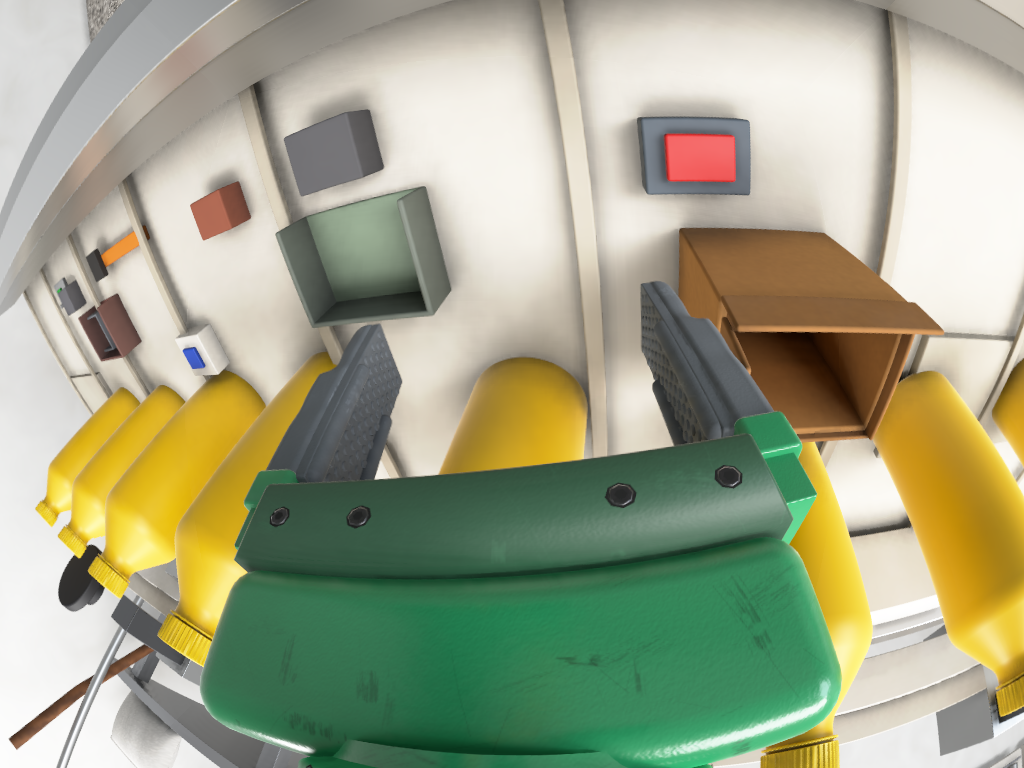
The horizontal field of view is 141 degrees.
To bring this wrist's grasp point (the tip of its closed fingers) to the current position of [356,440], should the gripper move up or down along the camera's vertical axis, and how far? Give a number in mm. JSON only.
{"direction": "down", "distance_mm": 35}

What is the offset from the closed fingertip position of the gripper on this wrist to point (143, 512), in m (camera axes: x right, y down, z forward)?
(-0.381, 0.151, 0.145)

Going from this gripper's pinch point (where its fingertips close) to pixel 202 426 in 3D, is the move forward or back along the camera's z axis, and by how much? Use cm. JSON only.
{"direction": "forward", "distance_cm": 24.1}

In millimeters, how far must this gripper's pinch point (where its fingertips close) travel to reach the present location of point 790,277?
157

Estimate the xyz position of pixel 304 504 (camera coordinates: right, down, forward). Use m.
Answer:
(-0.039, 0.022, 0.069)

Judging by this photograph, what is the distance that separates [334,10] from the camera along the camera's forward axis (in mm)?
142

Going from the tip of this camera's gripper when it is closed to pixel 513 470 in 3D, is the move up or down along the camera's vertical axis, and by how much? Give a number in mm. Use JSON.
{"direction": "down", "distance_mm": 33}

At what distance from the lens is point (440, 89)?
236 millimetres

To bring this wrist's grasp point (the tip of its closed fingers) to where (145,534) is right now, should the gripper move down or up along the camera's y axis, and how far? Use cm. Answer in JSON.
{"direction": "down", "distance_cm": 17.4}

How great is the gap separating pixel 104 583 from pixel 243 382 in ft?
1.010

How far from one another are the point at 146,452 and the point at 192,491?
0.244 ft

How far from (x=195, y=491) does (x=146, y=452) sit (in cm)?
7.7

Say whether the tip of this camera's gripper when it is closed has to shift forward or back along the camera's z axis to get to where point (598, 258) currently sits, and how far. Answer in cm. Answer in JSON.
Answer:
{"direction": "forward", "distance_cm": 14.3}

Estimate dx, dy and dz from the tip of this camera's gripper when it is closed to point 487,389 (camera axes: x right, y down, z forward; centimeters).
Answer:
(-2.0, 2.3, 18.8)

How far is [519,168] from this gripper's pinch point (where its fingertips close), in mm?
173

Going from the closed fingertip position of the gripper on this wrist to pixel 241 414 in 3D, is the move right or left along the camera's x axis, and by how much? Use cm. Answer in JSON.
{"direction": "left", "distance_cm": 33.7}

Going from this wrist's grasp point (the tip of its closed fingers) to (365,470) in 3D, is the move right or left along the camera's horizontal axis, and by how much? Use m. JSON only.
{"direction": "left", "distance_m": 0.045}

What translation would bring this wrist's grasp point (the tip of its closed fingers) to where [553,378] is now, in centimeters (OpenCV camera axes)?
(3.4, 1.4, 19.3)

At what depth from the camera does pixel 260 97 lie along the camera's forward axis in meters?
0.246

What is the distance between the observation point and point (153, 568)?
704mm
